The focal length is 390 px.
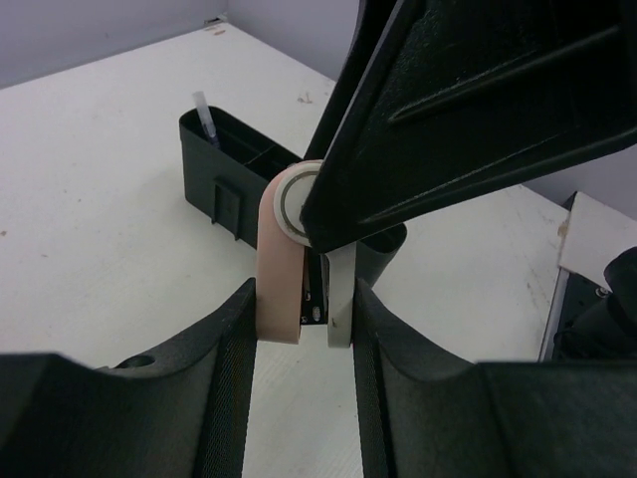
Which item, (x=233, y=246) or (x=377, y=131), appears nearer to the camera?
(x=377, y=131)

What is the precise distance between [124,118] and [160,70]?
0.440 feet

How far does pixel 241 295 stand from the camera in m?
0.124

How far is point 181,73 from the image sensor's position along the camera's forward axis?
59.5cm

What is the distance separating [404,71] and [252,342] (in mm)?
87

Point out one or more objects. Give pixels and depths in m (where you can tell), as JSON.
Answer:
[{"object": "black organiser tray", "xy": [224, 174], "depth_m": 0.366}, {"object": "clear pen", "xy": [204, 114]}]

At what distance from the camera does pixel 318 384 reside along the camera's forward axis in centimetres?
33.7

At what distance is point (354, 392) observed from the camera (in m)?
0.340

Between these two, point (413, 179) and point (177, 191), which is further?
point (177, 191)

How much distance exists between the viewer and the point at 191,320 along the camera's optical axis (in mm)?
348

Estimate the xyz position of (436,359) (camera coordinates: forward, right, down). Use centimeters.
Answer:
(7.5, 2.2, 2.3)

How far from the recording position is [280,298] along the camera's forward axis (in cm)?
12.4

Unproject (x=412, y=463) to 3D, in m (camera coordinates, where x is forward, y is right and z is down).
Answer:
(0.061, 0.014, 0.035)

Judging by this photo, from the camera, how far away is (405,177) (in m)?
0.097

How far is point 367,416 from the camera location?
9.2 centimetres

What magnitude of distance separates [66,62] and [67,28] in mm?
45

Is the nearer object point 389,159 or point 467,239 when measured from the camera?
point 389,159

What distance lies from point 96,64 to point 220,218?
0.355 m
